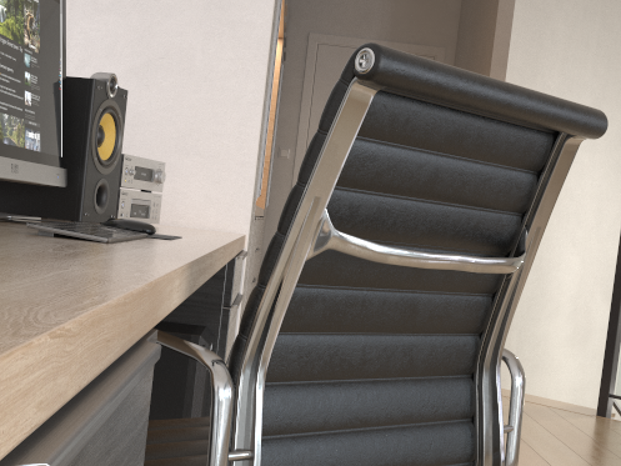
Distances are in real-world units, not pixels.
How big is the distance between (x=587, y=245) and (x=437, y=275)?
603 cm

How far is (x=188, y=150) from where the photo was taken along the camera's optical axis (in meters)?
3.33

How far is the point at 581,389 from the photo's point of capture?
24.0 ft

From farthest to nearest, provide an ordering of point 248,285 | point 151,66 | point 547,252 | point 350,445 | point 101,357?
point 547,252, point 248,285, point 151,66, point 350,445, point 101,357

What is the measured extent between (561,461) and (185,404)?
2228 millimetres

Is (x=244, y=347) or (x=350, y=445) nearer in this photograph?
(x=244, y=347)

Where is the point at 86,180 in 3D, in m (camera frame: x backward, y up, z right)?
(-2.52, 0.12, -0.51)

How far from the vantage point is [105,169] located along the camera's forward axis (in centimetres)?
261

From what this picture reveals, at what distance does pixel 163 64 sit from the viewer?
10.9 feet

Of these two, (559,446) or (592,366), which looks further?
(592,366)

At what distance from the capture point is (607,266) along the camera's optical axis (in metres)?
7.40

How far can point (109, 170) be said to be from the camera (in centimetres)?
263

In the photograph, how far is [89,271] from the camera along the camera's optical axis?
90 centimetres

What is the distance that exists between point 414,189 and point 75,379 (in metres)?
0.77

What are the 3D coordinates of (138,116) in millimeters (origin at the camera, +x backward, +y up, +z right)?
(-3323, 347, -517)

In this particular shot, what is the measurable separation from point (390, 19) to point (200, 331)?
5.70m

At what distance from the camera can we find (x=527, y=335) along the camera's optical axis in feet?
22.2

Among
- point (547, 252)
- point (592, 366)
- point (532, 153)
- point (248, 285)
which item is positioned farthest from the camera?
point (592, 366)

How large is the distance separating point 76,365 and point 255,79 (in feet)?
9.28

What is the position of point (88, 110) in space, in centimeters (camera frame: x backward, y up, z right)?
(-251, 28, -50)

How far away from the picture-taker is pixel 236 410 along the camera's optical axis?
1.17 meters

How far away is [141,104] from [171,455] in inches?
76.4

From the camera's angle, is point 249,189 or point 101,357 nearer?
point 101,357
